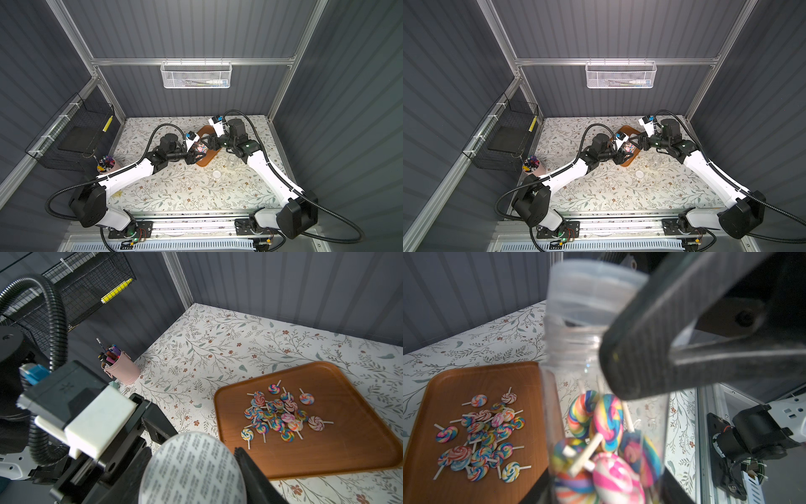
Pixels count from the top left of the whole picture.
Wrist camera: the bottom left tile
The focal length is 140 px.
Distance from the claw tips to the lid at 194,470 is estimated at 3.0 centimetres.
